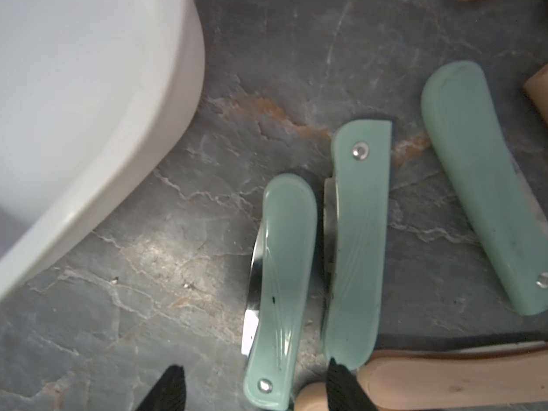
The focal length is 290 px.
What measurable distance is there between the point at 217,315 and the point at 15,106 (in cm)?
11.8

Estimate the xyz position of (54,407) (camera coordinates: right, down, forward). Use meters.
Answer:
(-0.110, 0.094, 0.136)

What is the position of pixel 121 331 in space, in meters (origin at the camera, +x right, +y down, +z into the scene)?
(-0.072, 0.055, 0.131)

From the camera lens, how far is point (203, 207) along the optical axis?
0.405 feet

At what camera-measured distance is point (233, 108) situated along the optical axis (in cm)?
11.8

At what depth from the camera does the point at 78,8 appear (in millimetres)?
110

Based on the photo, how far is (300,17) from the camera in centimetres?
11.4

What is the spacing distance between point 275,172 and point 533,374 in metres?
0.13

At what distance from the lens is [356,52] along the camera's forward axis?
11.6 cm

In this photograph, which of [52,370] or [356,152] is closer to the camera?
[356,152]

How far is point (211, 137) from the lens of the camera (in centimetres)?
11.9

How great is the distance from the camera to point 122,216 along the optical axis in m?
0.12

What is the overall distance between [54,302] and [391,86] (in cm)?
17.0

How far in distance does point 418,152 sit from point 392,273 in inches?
1.85

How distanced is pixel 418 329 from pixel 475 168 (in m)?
0.07

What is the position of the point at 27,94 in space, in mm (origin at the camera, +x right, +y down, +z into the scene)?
(-101, -42, 114)

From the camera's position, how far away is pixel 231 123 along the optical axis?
0.12 metres

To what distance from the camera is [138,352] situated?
13.2 centimetres

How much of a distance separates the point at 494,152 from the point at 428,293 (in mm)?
57
